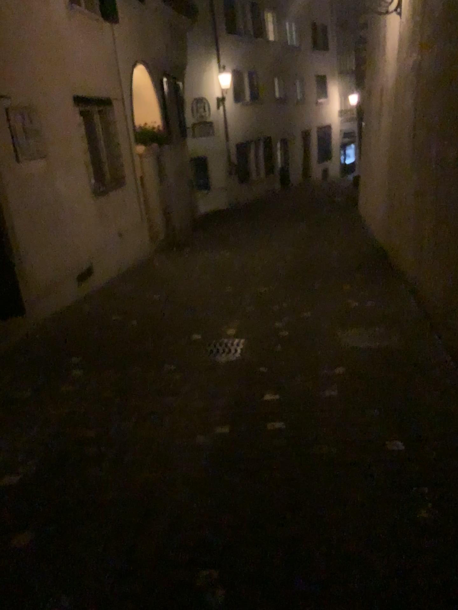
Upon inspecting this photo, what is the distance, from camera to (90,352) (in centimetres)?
464

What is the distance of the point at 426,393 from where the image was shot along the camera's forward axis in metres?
3.27

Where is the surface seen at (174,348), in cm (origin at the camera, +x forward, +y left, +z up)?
(466, 49, -45)

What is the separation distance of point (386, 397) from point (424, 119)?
268 centimetres

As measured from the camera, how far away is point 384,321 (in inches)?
193

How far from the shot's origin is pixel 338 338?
4562mm

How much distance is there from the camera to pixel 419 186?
4.78 m

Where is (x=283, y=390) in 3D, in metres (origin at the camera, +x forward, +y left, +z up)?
(3.58, -0.39, -0.65)

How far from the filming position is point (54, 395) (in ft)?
12.3

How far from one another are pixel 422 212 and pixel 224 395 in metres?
2.63

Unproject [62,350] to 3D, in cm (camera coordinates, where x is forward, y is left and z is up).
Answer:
(476, 154, -48)

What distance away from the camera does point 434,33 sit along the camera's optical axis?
4.28m

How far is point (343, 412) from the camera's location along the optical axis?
315 cm

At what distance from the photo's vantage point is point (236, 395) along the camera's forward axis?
3586mm
